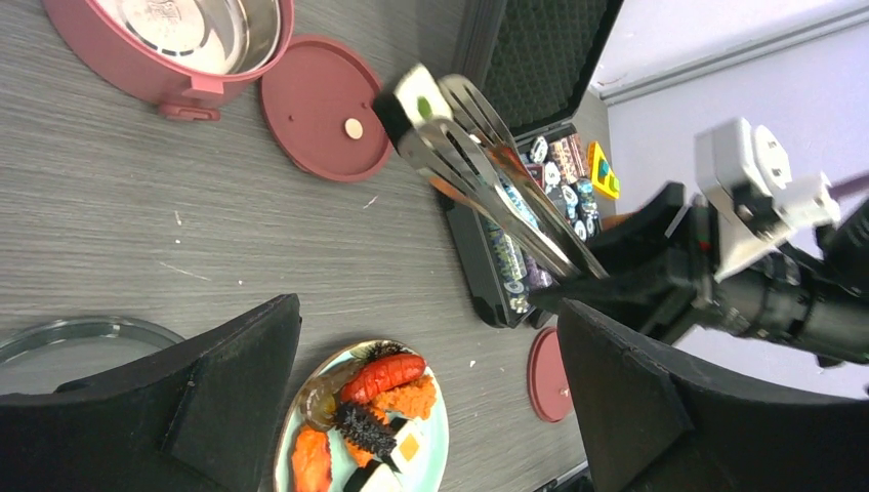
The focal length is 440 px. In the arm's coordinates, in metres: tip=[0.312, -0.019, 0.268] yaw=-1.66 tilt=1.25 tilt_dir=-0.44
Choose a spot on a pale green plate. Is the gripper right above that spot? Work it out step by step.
Pale green plate: at (345, 463)
Going straight down, the gripper lands at: (181, 326)
Gap right in the image ~ 0.148 m
Gap up in the image ~ -0.117 m
Image right, in the arm's axes = (cos(yaw), sin(yaw)) = (cos(-1.66), sin(-1.66)) = (-0.089, -0.996)
Image up, in the arm's axes = (-sin(yaw), cos(yaw)) = (0.996, -0.089)
Move = gap right * image right + gap up * image up = 0.148 * (-0.089, -0.996) + (-0.117) * (0.996, -0.089) = (-0.130, -0.137) m
Goal = tip + move = (0.312, -0.019) + (-0.130, -0.137) = (0.182, -0.156) m
Distance to move = sqrt((-0.130)**2 + (-0.137)**2) = 0.189 m
Lined up (within 0.02 m)? 0.189 >= 0.02, so no
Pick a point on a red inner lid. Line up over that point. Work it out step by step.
Red inner lid: at (321, 84)
Going straight down, the gripper lands at: (181, 326)
Gap right in the image ~ 0.093 m
Gap up in the image ~ 0.236 m
Image right, in the arm's axes = (cos(yaw), sin(yaw)) = (cos(-1.66), sin(-1.66)) = (-0.089, -0.996)
Image up, in the arm's axes = (-sin(yaw), cos(yaw)) = (0.996, -0.089)
Move = gap right * image right + gap up * image up = 0.093 * (-0.089, -0.996) + 0.236 * (0.996, -0.089) = (0.227, -0.114) m
Goal = tip + move = (0.312, -0.019) + (0.227, -0.114) = (0.539, -0.133) m
Distance to move = sqrt(0.227**2 + (-0.114)**2) = 0.254 m
Lined up already (within 0.02 m)? 0.254 >= 0.02, so no
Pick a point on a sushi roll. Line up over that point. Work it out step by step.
Sushi roll: at (408, 453)
Going straight down, the gripper lands at: (181, 326)
Gap right in the image ~ 0.205 m
Gap up in the image ~ -0.113 m
Image right, in the arm's axes = (cos(yaw), sin(yaw)) = (cos(-1.66), sin(-1.66)) = (-0.089, -0.996)
Image up, in the arm's axes = (-sin(yaw), cos(yaw)) = (0.996, -0.089)
Move = gap right * image right + gap up * image up = 0.205 * (-0.089, -0.996) + (-0.113) * (0.996, -0.089) = (-0.131, -0.194) m
Goal = tip + move = (0.312, -0.019) + (-0.131, -0.194) = (0.181, -0.213) m
Distance to move = sqrt((-0.131)**2 + (-0.194)**2) = 0.234 m
Lined up already (within 0.02 m)? 0.234 >= 0.02, so no
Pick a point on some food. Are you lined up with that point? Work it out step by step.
Food: at (312, 455)
Going straight down, the gripper lands at: (181, 326)
Gap right in the image ~ 0.099 m
Gap up in the image ~ -0.099 m
Image right, in the arm's axes = (cos(yaw), sin(yaw)) = (cos(-1.66), sin(-1.66)) = (-0.089, -0.996)
Image up, in the arm's axes = (-sin(yaw), cos(yaw)) = (0.996, -0.089)
Move = gap right * image right + gap up * image up = 0.099 * (-0.089, -0.996) + (-0.099) * (0.996, -0.089) = (-0.107, -0.090) m
Goal = tip + move = (0.312, -0.019) + (-0.107, -0.090) = (0.205, -0.109) m
Distance to move = sqrt((-0.107)**2 + (-0.090)**2) = 0.140 m
Lined up (within 0.02 m)? 0.140 >= 0.02, so no
